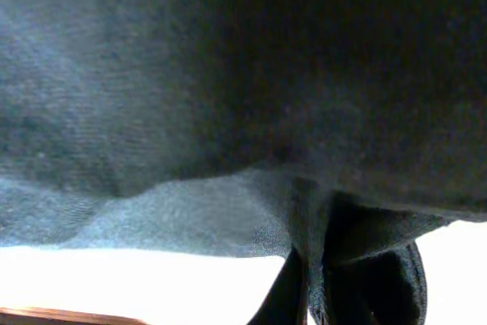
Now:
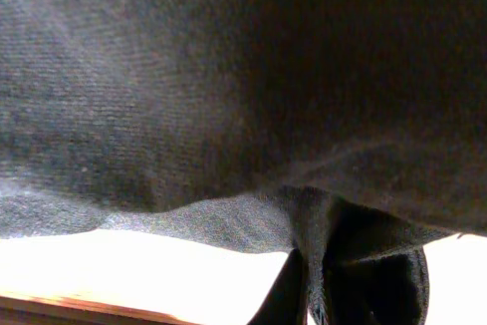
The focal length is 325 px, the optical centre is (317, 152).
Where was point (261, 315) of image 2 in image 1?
on the gripper
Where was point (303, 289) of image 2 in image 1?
on the gripper
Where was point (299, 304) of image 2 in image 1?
on the gripper
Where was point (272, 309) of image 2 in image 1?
on the gripper
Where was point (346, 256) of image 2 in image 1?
on the gripper
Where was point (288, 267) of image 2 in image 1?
on the gripper
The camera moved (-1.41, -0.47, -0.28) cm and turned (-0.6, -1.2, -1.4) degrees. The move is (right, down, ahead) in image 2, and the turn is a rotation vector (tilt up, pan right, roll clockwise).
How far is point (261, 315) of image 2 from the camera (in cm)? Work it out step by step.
Match in image 1: it moves with the camera, so can't triangulate
Estimated depth ≈ 5.9 cm
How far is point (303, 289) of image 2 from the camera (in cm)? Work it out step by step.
Match in image 1: it moves with the camera, so can't triangulate
Estimated depth ≈ 7.0 cm
